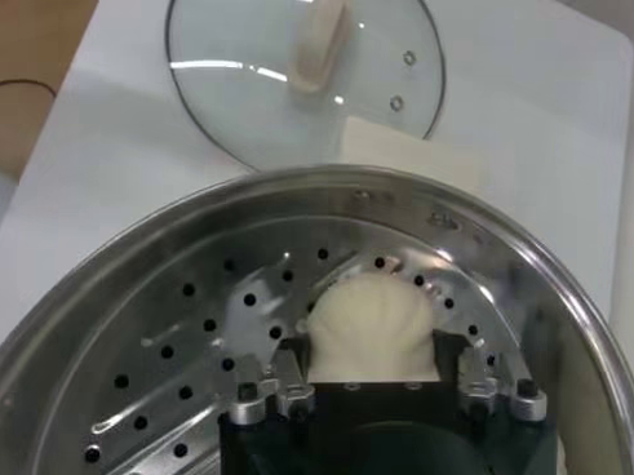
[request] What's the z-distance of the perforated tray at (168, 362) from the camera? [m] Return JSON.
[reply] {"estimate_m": 0.229}
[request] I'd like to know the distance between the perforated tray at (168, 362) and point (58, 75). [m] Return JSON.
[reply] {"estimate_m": 1.194}
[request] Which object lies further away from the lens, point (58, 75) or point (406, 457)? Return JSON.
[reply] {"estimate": "point (58, 75)"}
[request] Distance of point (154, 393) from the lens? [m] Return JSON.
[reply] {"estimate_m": 0.223}
